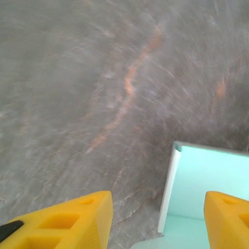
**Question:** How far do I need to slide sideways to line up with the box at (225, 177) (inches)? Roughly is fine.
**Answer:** right: 4 inches

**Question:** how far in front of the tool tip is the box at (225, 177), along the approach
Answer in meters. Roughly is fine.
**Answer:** about 0.14 meters

